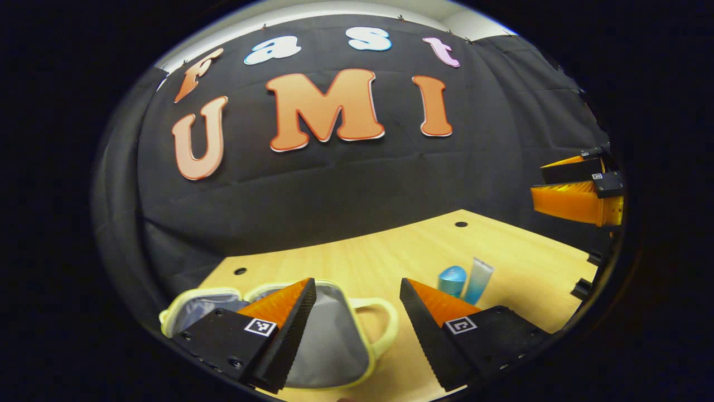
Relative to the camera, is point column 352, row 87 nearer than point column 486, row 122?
Yes.
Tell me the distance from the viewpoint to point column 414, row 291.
I'd estimate 11.5cm.
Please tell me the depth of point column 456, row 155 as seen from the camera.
It's 67.0cm away.
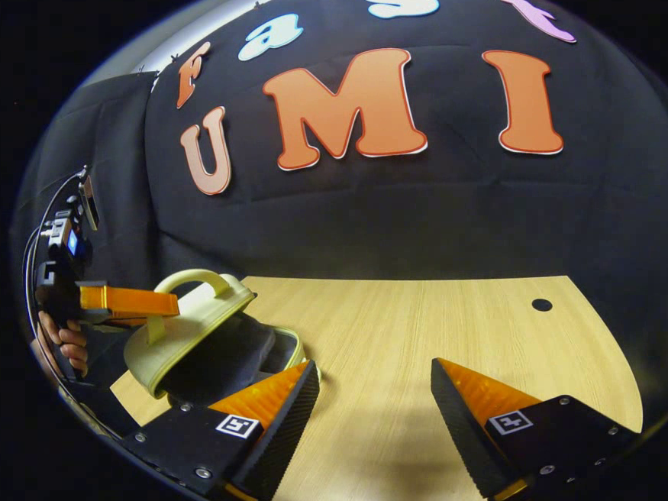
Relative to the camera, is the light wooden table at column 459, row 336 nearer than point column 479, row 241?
Yes.
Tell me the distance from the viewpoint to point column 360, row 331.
I'd estimate 50.8cm.
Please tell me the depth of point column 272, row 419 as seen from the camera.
It's 8.0cm away.
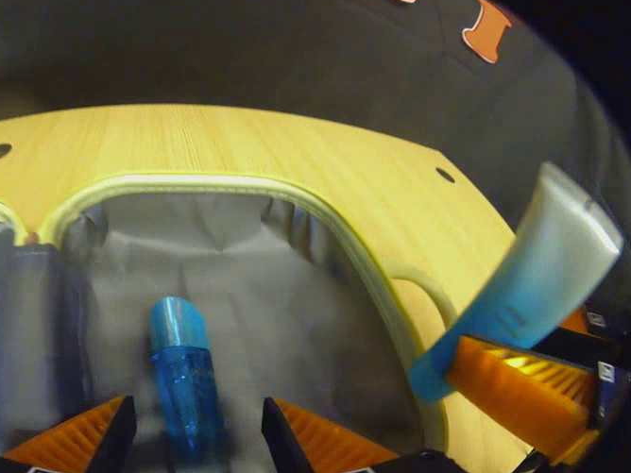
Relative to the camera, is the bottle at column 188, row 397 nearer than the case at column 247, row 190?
Yes.
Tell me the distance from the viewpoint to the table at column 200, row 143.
I'd estimate 38.2cm.
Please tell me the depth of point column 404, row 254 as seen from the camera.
It's 37.4cm away.
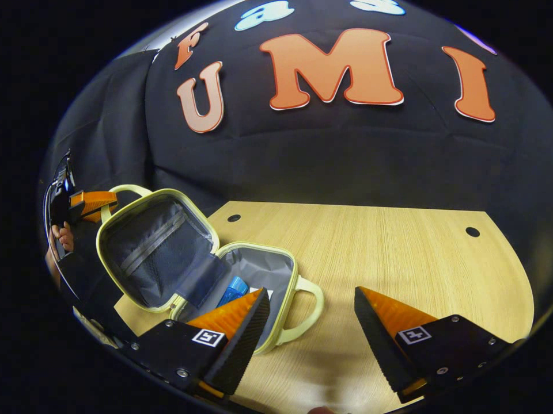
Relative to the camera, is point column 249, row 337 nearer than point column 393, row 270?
Yes.
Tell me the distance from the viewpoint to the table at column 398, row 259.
I'd estimate 35.3cm.
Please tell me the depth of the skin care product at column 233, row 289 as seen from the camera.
It's 34.0cm away.
